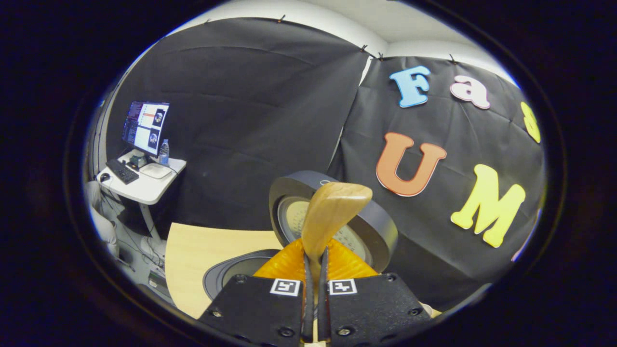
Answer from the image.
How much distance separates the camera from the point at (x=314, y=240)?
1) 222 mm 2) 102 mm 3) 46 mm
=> 2
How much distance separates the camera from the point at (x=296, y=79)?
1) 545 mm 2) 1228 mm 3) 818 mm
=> 3
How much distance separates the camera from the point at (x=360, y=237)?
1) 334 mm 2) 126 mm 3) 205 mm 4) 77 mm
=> 2
